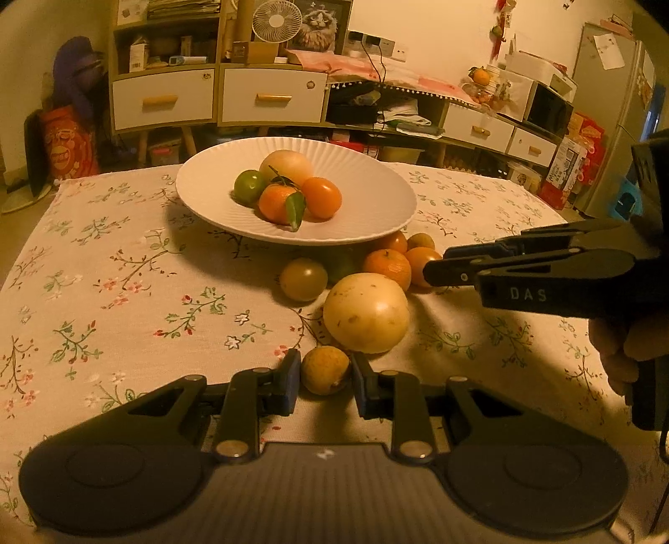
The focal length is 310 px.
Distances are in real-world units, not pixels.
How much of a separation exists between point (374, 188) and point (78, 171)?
1.215 m

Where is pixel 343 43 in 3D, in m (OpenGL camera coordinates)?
(0.084, 1.050, -1.046)

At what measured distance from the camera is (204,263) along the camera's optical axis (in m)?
0.218

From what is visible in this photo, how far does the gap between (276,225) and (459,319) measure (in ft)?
0.522

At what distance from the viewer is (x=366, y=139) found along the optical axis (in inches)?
45.55

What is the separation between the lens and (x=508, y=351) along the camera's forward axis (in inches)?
7.65

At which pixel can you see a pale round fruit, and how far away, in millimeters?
[289, 165], 259 millimeters

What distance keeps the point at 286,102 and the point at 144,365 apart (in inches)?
42.28

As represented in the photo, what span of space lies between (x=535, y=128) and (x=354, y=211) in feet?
5.626

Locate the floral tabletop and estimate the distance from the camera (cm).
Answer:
(104,293), 17.6 cm

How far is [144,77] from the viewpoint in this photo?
72.5 centimetres

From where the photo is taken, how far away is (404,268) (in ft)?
0.685

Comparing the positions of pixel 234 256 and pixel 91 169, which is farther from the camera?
pixel 91 169

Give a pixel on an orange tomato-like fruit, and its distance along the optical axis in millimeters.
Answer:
[320,197], 262 millimeters

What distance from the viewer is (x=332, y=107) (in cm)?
102.1

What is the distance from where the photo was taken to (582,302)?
0.097 meters

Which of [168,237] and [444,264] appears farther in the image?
[168,237]

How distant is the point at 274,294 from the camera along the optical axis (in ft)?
0.682

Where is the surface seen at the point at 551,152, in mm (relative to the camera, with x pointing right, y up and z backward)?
(1402, 823, -1409)

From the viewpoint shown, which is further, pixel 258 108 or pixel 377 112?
pixel 377 112

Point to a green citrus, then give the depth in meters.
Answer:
(249, 186), 0.249 meters

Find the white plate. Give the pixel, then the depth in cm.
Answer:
[368,196], 29.2 cm

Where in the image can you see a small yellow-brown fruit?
[325,370]
